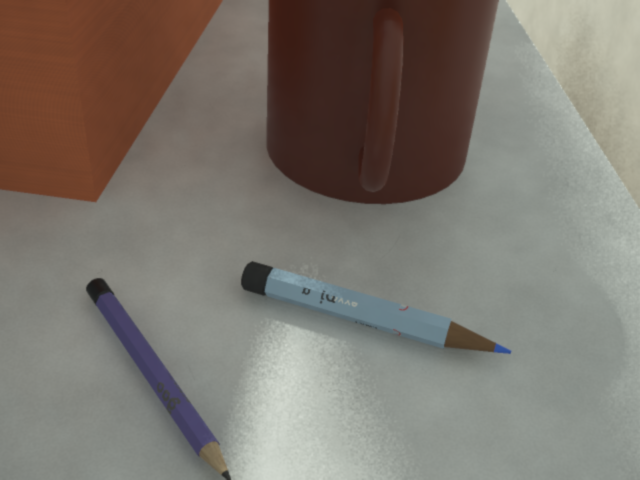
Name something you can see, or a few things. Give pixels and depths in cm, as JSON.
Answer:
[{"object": "pencil", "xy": [363, 309], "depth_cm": 25.9}]

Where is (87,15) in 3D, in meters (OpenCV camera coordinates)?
(-0.082, -0.079, 0.277)

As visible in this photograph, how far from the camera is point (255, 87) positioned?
39.0cm

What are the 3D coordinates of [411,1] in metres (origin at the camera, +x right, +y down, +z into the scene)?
(0.031, -0.081, 0.266)

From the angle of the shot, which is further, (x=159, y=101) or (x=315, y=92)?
(x=159, y=101)

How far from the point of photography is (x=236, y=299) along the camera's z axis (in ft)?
0.890

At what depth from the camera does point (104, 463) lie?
0.714 ft

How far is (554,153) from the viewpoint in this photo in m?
0.358

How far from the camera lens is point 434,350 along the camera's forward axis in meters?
0.258

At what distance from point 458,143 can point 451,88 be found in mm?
31

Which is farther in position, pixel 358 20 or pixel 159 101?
pixel 159 101

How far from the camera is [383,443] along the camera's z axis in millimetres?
228

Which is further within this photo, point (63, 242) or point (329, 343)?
point (63, 242)

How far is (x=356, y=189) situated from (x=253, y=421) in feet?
0.383

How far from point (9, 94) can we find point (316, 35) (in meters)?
0.113

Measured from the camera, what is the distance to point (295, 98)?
30.5cm

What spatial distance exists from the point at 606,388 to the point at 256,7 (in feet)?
1.027

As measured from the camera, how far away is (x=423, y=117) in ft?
0.976
